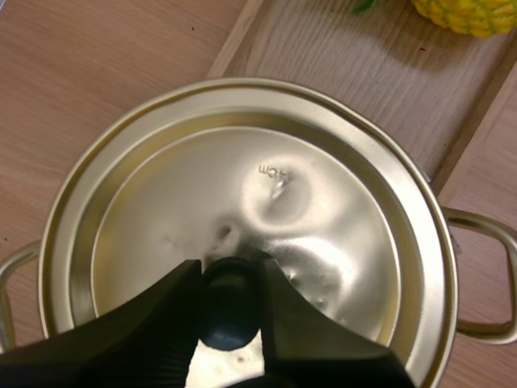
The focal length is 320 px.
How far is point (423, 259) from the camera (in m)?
0.12
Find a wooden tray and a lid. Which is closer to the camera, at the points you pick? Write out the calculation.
Wooden tray: at (433, 85), depth ≈ 19.6 cm
Lid: at (224, 167), depth ≈ 13.5 cm
Depths: 13.5 < 19.6
Closer: lid
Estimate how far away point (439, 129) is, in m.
0.20
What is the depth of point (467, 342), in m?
0.21
